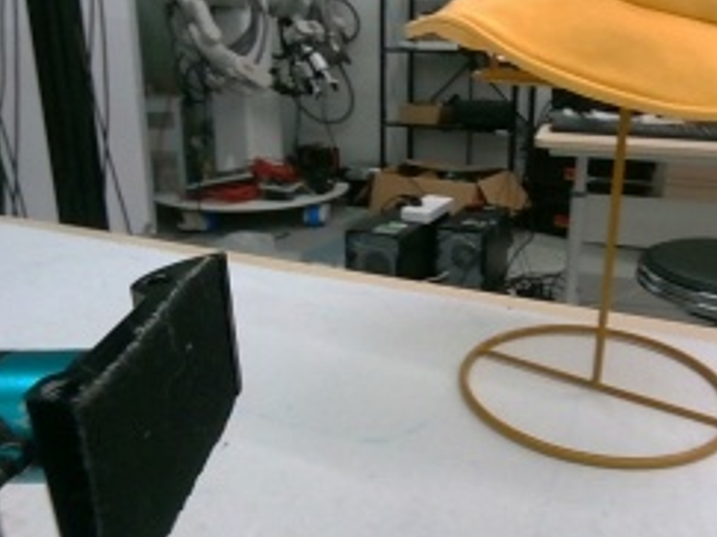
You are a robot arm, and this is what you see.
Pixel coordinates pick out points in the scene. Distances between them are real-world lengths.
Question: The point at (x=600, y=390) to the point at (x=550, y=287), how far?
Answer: 6.0 ft

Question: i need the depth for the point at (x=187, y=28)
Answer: 8.8 ft

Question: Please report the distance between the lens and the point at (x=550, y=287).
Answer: 7.0 ft

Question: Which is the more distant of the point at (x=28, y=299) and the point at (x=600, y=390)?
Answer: The point at (x=28, y=299)

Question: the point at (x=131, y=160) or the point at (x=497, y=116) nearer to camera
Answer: The point at (x=131, y=160)

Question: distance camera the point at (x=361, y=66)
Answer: 11.5 ft

